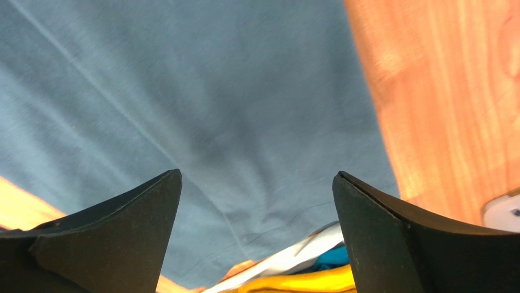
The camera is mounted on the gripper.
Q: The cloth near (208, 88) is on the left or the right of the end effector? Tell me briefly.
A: Left for the cloth near (208, 88).
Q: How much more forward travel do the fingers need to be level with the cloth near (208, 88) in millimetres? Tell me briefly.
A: The cloth near (208, 88): 41 millimeters.
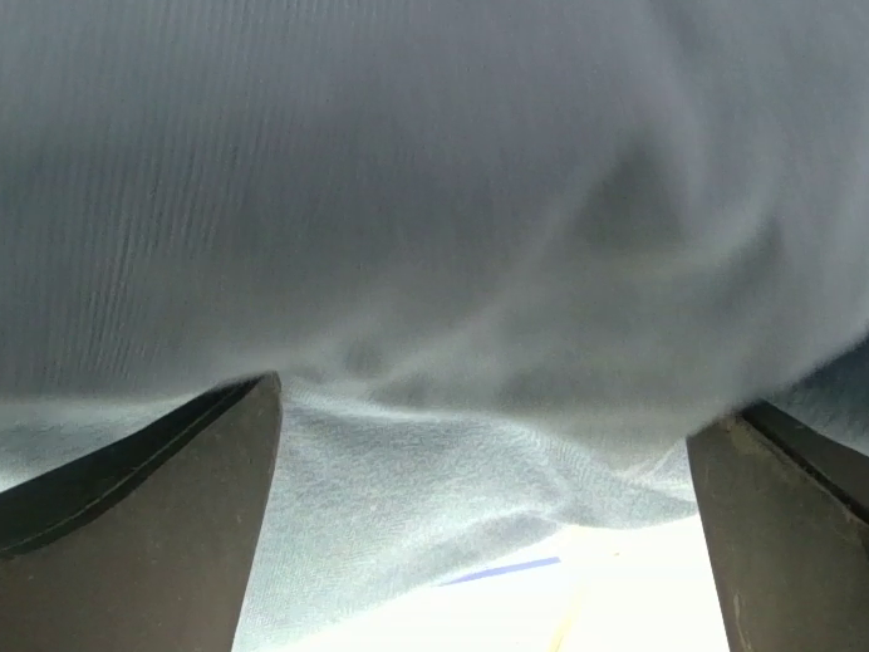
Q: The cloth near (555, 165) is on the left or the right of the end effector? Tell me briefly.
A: Right for the cloth near (555, 165).
